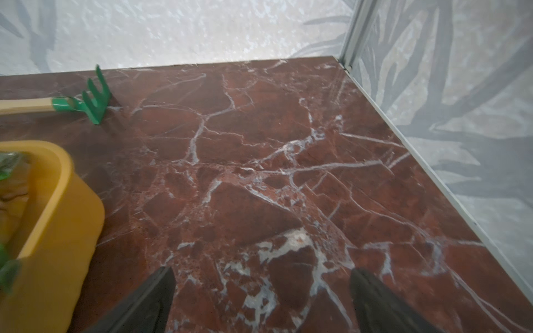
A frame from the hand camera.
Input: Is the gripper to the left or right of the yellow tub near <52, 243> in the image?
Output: right
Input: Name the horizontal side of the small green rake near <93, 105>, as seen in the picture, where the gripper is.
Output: right
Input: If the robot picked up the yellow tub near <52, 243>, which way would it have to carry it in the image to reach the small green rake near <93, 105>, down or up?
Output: up
